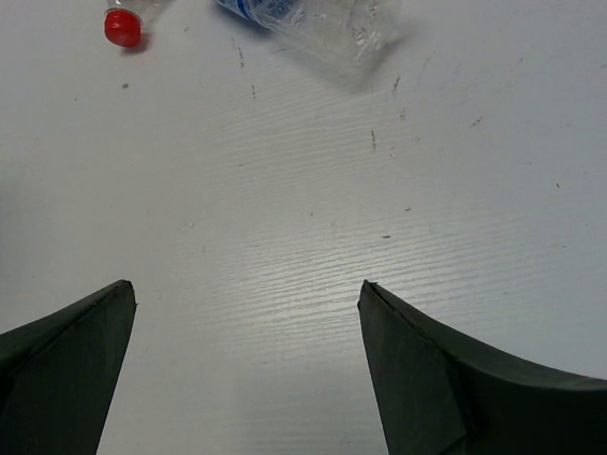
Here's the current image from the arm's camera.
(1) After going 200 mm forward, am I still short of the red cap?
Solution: Yep.
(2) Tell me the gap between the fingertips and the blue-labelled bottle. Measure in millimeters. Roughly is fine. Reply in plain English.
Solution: My estimate: 273 mm.
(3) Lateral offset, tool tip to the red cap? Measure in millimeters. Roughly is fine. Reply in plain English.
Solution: My estimate is 119 mm left.
